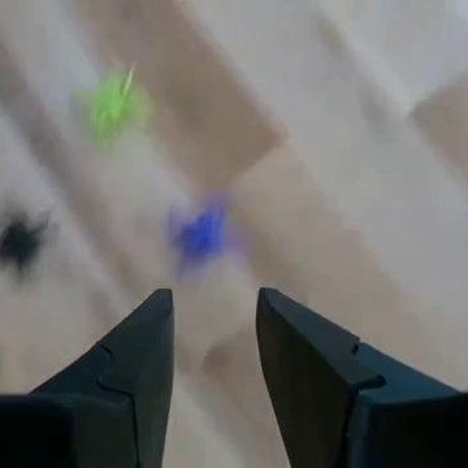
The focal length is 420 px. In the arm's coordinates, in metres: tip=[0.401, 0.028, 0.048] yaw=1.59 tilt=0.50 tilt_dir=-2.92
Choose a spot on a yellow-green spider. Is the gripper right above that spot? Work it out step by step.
Yellow-green spider: at (118, 102)
Where the gripper would land: (222, 299)
Error right in the image: about -0.042 m
Error up in the image: about 0.081 m
Image right, in the arm's axes = (cos(yaw), sin(yaw)) = (cos(1.59), sin(1.59)) = (-0.019, 1.000)
Image up, in the arm's axes = (-sin(yaw), cos(yaw)) = (-1.000, -0.019)
Move = error right * image right + error up * image up = -0.042 * (-0.019, 1.000) + 0.081 * (-1.000, -0.019) = (-0.080, -0.044) m
Goal = tip + move = (0.401, 0.028) + (-0.080, -0.044) = (0.321, -0.016) m
Distance to move = sqrt((-0.080)^2 + (-0.044)^2) = 0.091 m
Lined up (within 0.02 m)? 0.091 >= 0.02, so no
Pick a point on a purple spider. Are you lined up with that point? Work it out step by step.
Purple spider: at (203, 239)
Where the gripper would land: (222, 299)
Error right in the image: about -0.008 m
Error up in the image: about 0.023 m
Image right, in the arm's axes = (cos(yaw), sin(yaw)) = (cos(1.59), sin(1.59)) = (-0.019, 1.000)
Image up, in the arm's axes = (-sin(yaw), cos(yaw)) = (-1.000, -0.019)
Move = error right * image right + error up * image up = -0.008 * (-0.019, 1.000) + 0.023 * (-1.000, -0.019) = (-0.023, -0.008) m
Goal = tip + move = (0.401, 0.028) + (-0.023, -0.008) = (0.378, 0.020) m
Distance to move = sqrt((-0.023)^2 + (-0.008)^2) = 0.024 m
Lined up (within 0.02 m)? 0.024 >= 0.02, so no
